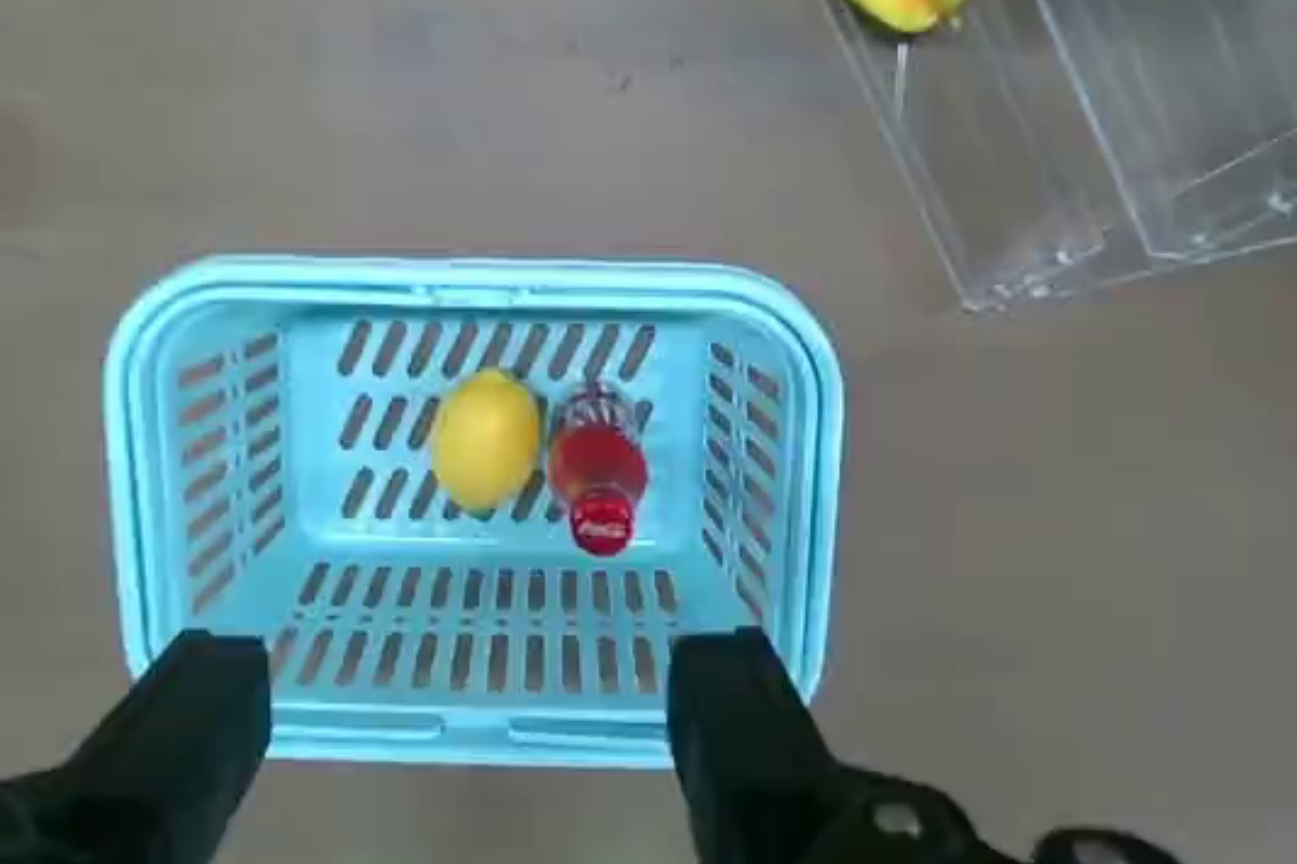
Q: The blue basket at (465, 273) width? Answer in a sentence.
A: It's about 32.3 cm across.
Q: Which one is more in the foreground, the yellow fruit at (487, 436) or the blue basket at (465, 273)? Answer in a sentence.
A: The blue basket is closer to the camera.
